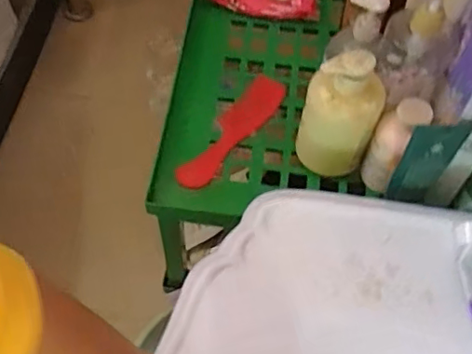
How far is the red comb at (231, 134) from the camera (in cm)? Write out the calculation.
Endpoints: (277, 81), (183, 187)
True span ≈ 19.6 cm
Apparent span = √((277 - 183)² + (187 - 81)²) = 142 px
Focal length ≈ 570 px
Depth = focal length · true span / apparent span = 570 · 19.6 / 142 = 78.7 cm
